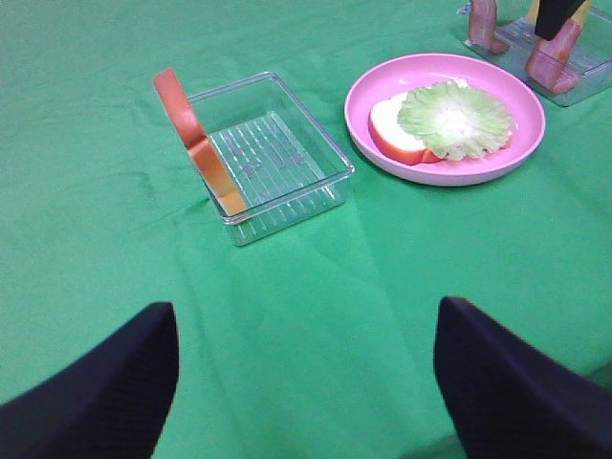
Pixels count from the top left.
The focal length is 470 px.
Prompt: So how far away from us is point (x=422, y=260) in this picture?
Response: 425 mm.

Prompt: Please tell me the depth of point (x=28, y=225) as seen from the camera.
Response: 478 mm.

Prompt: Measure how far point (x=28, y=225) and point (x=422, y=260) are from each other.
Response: 388 mm.

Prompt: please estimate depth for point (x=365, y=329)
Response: 384 mm.

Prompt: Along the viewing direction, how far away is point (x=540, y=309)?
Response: 389 mm.

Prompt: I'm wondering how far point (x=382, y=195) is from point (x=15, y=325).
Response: 350 mm.

